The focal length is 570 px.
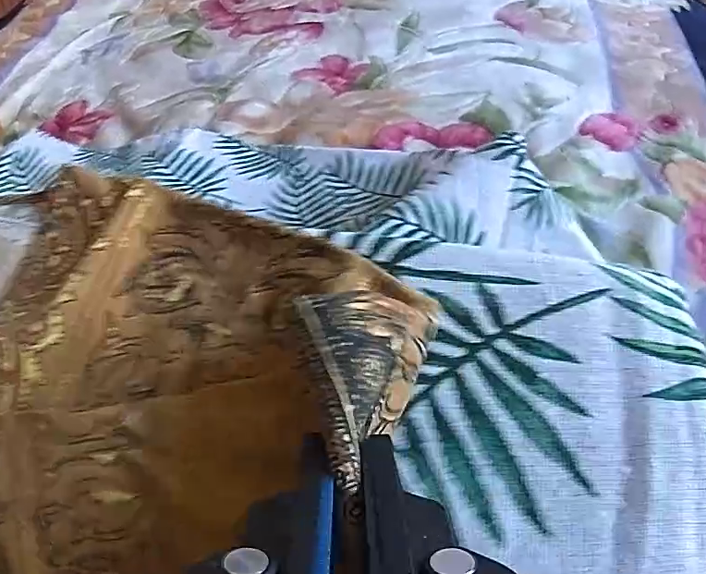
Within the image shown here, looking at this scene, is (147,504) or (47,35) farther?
(47,35)

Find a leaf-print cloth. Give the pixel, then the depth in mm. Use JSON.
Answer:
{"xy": [516, 379], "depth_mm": 145}

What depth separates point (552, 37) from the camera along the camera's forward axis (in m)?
0.773

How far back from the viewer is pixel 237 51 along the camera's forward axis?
0.759 meters

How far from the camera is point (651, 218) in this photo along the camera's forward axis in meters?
0.524

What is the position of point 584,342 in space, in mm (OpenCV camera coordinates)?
(63, 14, 150)

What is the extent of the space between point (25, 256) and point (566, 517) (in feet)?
0.620

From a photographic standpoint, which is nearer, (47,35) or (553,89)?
(553,89)

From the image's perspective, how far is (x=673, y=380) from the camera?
5.55 inches

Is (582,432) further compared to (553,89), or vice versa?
(553,89)

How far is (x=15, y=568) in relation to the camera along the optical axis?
0.116 metres

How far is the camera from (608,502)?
12.3 centimetres

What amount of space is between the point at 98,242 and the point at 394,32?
703 millimetres

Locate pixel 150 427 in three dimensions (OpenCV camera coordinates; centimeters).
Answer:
(-5.1, 3.5, 14.0)

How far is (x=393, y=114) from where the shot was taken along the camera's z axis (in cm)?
64.5

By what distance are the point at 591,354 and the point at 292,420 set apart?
8.0 cm

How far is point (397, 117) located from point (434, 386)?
21.20 inches

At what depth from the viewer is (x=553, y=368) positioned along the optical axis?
146mm
